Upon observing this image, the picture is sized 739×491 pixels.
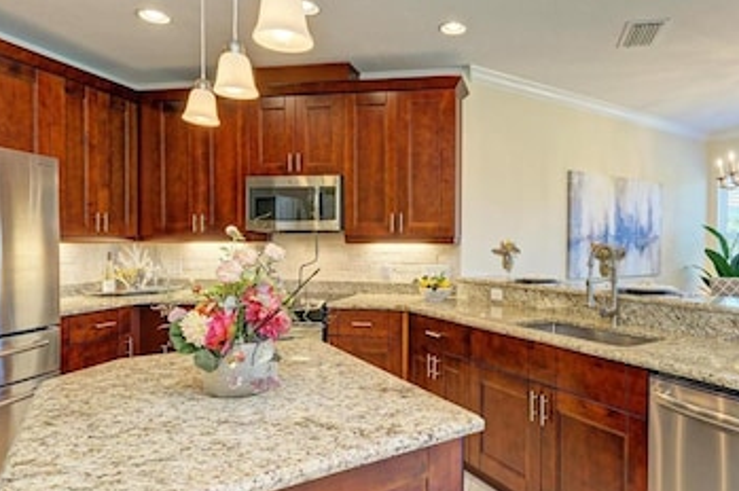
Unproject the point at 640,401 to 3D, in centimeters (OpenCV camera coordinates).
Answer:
(106, 61, 185)

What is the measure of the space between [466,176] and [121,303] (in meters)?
2.55

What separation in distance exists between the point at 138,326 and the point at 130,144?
4.84 feet

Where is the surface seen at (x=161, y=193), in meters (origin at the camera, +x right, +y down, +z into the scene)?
(-1.58, -0.41, 4.48)

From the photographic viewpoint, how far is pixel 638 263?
494 cm

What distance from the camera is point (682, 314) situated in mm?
2296

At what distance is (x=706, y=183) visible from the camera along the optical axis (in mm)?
5662

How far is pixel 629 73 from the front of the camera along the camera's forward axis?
12.2 feet

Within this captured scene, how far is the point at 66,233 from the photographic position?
3.84 metres

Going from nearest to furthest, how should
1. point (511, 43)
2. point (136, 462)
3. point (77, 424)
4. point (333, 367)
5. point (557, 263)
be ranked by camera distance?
point (136, 462) → point (77, 424) → point (333, 367) → point (511, 43) → point (557, 263)

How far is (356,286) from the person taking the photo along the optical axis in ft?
14.2

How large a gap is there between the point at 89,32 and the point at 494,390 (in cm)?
331

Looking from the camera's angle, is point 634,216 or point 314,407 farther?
point 634,216

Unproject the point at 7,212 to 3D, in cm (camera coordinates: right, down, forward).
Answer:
(-174, -16, 291)

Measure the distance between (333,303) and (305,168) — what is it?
1082 millimetres

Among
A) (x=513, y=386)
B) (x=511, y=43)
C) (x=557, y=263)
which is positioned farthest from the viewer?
(x=557, y=263)

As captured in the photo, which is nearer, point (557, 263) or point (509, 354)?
point (509, 354)

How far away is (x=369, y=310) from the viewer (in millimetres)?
3578

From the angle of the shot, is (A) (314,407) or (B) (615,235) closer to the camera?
(A) (314,407)

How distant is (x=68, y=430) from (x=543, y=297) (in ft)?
8.47

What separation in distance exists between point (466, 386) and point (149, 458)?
7.01 feet

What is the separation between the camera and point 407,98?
12.5 ft

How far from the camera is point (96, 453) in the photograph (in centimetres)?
115
